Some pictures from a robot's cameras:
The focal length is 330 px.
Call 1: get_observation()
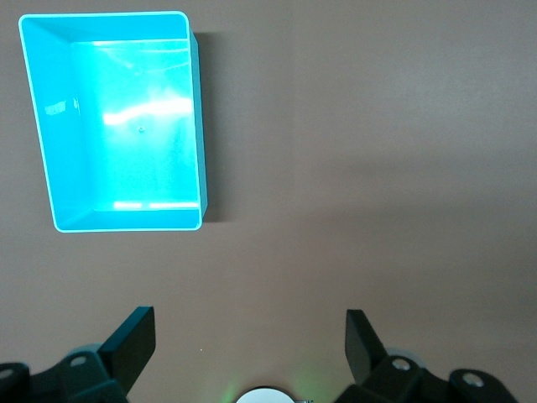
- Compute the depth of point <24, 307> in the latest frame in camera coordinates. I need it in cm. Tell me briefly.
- Close to 66.3 cm.
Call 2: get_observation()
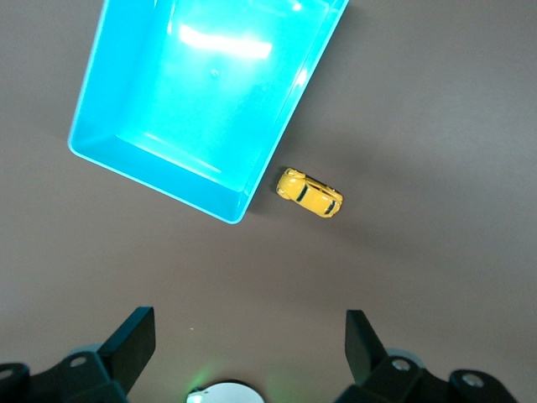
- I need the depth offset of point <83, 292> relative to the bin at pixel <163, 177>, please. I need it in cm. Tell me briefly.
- by 13.7 cm
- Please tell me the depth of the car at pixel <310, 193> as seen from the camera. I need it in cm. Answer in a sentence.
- I'd say 49.4 cm.
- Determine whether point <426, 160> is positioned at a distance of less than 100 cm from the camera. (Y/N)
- Y
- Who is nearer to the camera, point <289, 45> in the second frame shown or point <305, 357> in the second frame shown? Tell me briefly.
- Point <289, 45> in the second frame shown, I think.
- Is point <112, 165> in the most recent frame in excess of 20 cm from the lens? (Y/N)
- Y
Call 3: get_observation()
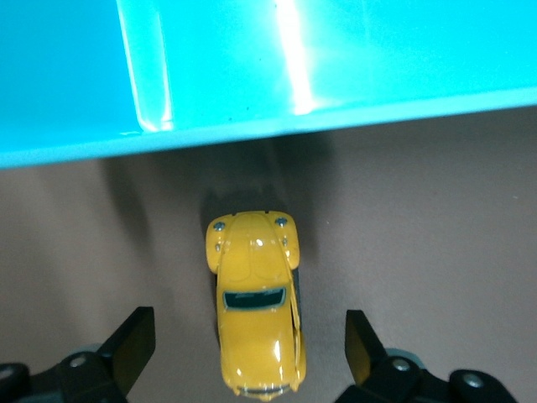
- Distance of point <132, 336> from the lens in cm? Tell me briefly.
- Roughly 12.9 cm.
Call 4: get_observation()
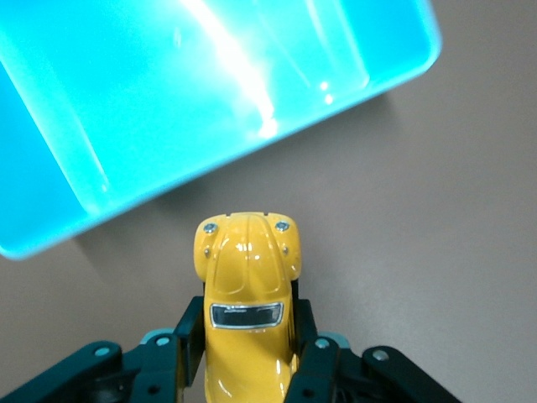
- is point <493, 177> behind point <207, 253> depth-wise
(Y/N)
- Y
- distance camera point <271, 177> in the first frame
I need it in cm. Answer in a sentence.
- Its depth is about 60.5 cm.
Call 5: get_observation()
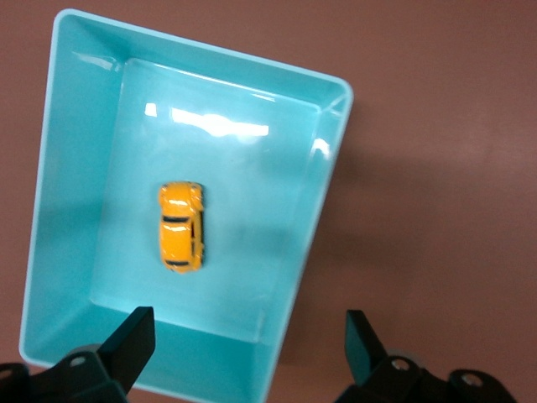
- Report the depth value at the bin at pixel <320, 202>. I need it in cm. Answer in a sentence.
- It's roughly 28.4 cm from the lens.
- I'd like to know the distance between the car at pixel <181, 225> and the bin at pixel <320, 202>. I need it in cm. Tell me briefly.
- About 15.5 cm, straight-line.
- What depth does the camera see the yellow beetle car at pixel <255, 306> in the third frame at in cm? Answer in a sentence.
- The camera is 15.4 cm from the yellow beetle car at pixel <255, 306> in the third frame.
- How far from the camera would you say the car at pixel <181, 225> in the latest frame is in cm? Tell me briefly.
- Depth: 34.8 cm.
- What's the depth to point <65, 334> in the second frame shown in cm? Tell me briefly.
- Somewhere near 63.8 cm.
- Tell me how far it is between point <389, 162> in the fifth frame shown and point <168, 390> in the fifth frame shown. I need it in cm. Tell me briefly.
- 33.0 cm
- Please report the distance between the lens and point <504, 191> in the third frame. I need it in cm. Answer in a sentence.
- I'd say 17.8 cm.
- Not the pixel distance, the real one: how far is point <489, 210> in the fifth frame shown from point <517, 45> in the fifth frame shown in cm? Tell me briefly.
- About 17.7 cm apart.
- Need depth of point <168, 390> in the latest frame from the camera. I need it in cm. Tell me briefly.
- About 31.5 cm from the camera.
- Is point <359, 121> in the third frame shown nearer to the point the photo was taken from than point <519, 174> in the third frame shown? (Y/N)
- Y
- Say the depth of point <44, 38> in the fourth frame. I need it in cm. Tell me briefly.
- Close to 28.8 cm.
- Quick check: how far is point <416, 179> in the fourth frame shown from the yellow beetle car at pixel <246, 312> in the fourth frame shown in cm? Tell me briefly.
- Approximately 25.4 cm.
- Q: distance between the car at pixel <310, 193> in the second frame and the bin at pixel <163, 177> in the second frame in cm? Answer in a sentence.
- It's about 21.6 cm.
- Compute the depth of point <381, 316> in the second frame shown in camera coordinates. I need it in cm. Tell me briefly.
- Roughly 60.8 cm from the viewpoint.
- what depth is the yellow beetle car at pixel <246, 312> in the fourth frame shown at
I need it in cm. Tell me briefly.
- About 13.2 cm from the camera.
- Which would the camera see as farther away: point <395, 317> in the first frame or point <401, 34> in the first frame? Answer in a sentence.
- Point <395, 317> in the first frame, it's more distant.
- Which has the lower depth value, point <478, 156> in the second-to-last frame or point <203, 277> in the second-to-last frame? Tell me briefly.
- Point <203, 277> in the second-to-last frame, it seems.
